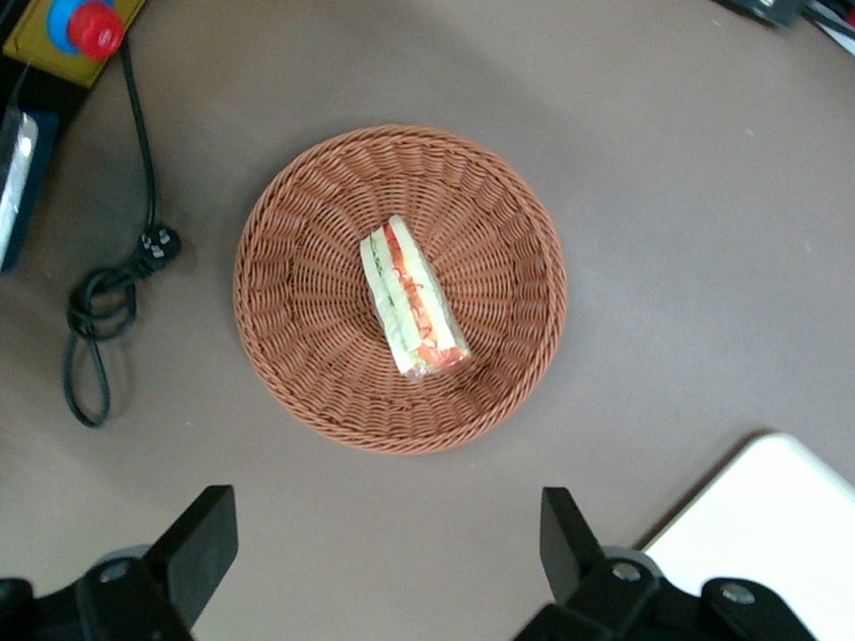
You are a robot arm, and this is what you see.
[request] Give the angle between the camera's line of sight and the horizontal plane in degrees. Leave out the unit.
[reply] 79
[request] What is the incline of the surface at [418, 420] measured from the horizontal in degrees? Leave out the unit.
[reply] 57
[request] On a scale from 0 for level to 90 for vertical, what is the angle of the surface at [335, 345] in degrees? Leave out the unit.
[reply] 3
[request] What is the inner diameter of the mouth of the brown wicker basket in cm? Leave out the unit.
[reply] 27.3
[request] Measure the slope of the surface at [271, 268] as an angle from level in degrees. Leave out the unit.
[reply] 59
